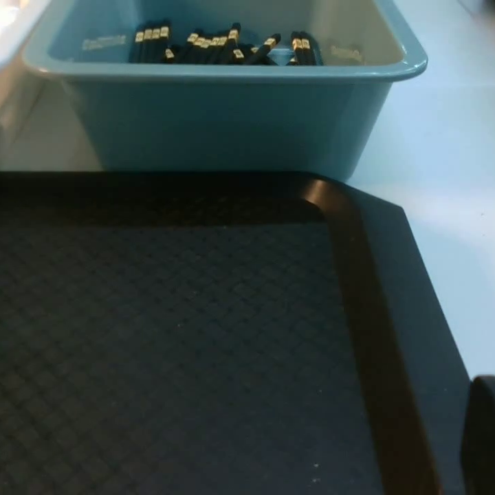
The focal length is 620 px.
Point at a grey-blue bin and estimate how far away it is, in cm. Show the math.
Position in the image: (176, 117)
Opposite edges: (64, 90), (388, 90)
Size in pixels = 388 - 64 = 324 px
Actual size ≈ 17.9 cm
Depth = focal length · actual size / size in pixels = 620 · 17.9 / 324 = 34.3 cm
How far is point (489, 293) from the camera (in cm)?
33.3
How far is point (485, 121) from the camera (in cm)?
48.6
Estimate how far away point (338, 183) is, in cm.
37.4
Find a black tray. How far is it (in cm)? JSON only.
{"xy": [117, 334], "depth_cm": 30.1}
